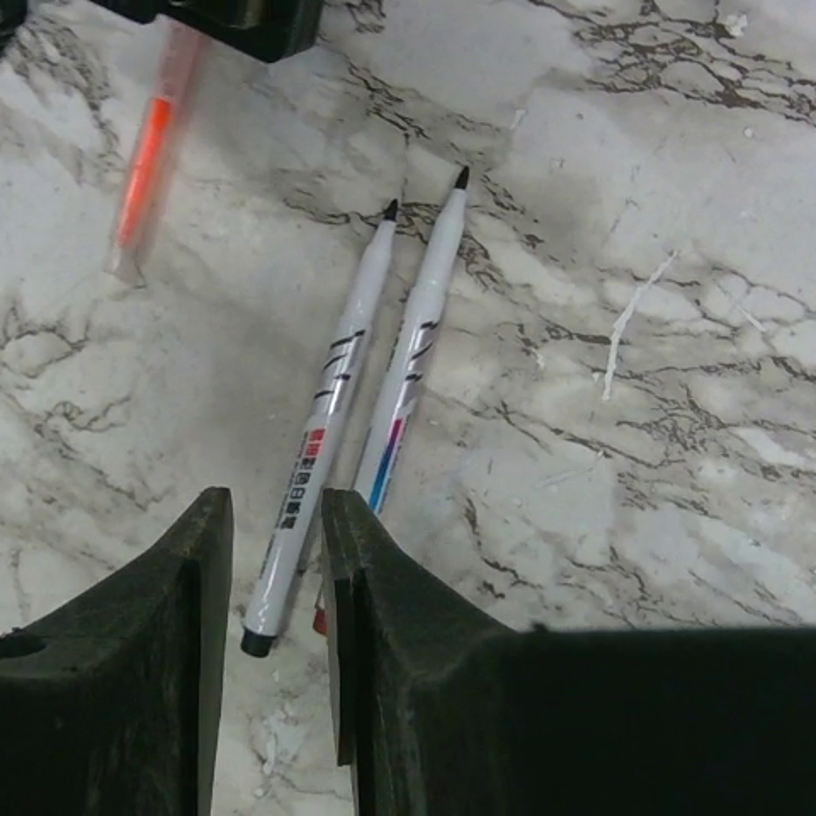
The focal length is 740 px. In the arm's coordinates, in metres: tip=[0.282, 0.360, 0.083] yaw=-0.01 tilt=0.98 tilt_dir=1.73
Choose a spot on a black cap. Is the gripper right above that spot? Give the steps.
Black cap: pixel (255, 641)
Where the gripper would land: (345, 493)
Error right in the picture ≈ -0.026 m
Error up in the picture ≈ -0.041 m
Picture right, in the arm's axes = (cos(yaw), sin(yaw)) = (cos(-0.01), sin(-0.01)) = (1.000, -0.010)
Picture up, in the arm's axes = (-sin(yaw), cos(yaw)) = (0.010, 1.000)
Move = error right × picture right + error up × picture up = -0.026 × (1.000, -0.010) + (-0.041) × (0.010, 1.000) = (-0.026, -0.041) m
Goal = tip + move = (0.282, 0.360) + (-0.026, -0.041) = (0.256, 0.319) m
Distance to move = √((-0.026)² + (-0.041)²) = 0.049 m
Lined up (within 0.02 m)? 0.049 ≥ 0.02, so no
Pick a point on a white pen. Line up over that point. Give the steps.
White pen: pixel (325, 425)
Where the gripper would land: (345, 493)
Error right in the picture ≈ -0.004 m
Error up in the picture ≈ 0.020 m
Picture right, in the arm's axes = (cos(yaw), sin(yaw)) = (cos(-0.01), sin(-0.01)) = (1.000, -0.010)
Picture up, in the arm's axes = (-sin(yaw), cos(yaw)) = (0.010, 1.000)
Move = error right × picture right + error up × picture up = -0.004 × (1.000, -0.010) + 0.020 × (0.010, 1.000) = (-0.004, 0.020) m
Goal = tip + move = (0.282, 0.360) + (-0.004, 0.020) = (0.278, 0.380) m
Distance to move = √((-0.004)² + 0.020²) = 0.02040 m
Already lined up (within 0.02 m)? 0.02040 ≥ 0.02, so no
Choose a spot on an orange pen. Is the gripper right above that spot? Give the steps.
Orange pen: pixel (184, 41)
Where the gripper would land: (345, 493)
Error right in the picture ≈ -0.047 m
Error up in the picture ≈ 0.141 m
Picture right, in the arm's axes = (cos(yaw), sin(yaw)) = (cos(-0.01), sin(-0.01)) = (1.000, -0.010)
Picture up, in the arm's axes = (-sin(yaw), cos(yaw)) = (0.010, 1.000)
Move = error right × picture right + error up × picture up = -0.047 × (1.000, -0.010) + 0.141 × (0.010, 1.000) = (-0.046, 0.141) m
Goal = tip + move = (0.282, 0.360) + (-0.046, 0.141) = (0.236, 0.501) m
Distance to move = √((-0.046)² + 0.141²) = 0.148 m
Lined up (within 0.02 m)? 0.148 ≥ 0.02, so no
